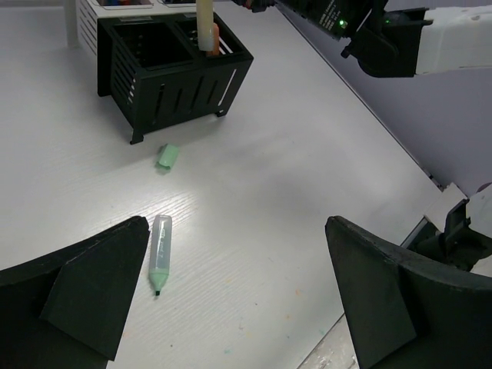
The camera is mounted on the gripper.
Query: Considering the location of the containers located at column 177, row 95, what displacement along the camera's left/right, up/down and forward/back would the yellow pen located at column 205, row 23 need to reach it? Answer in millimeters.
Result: Left by 40 mm, down by 95 mm, forward by 11 mm.
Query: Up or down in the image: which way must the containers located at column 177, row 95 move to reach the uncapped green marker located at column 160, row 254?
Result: Down.
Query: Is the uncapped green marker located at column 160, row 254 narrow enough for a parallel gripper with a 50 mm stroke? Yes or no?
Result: Yes.
